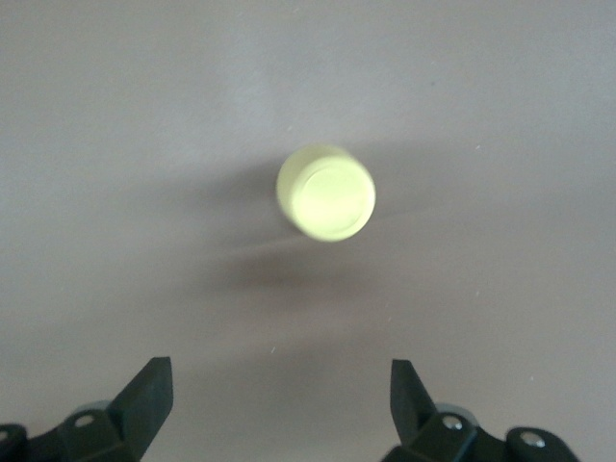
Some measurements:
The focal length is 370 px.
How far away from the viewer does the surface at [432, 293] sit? 0.358 m
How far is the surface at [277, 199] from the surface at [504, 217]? 0.212 m
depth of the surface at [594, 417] 0.402 m
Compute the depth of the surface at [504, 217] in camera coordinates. 0.346 m
